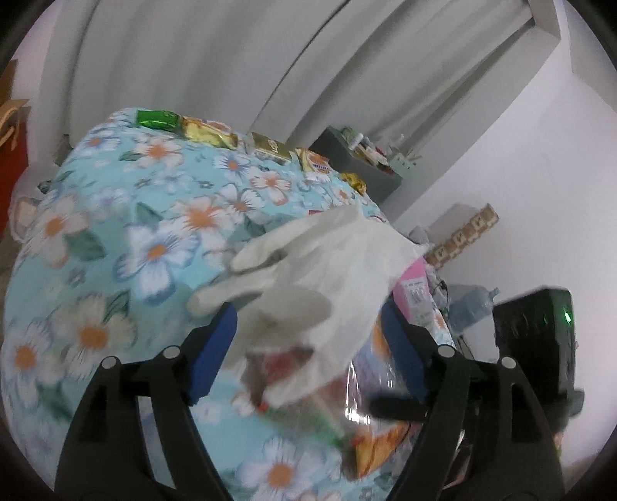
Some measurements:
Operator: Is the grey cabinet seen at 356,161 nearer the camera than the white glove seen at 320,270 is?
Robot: no
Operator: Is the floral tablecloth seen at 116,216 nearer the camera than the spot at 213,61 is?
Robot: yes
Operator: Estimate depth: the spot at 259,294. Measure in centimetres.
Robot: 15.5 cm
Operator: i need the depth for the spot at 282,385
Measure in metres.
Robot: 0.127 m
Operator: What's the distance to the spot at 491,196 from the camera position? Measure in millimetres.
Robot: 1442 mm
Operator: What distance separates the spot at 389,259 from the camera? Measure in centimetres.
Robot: 18.2 cm
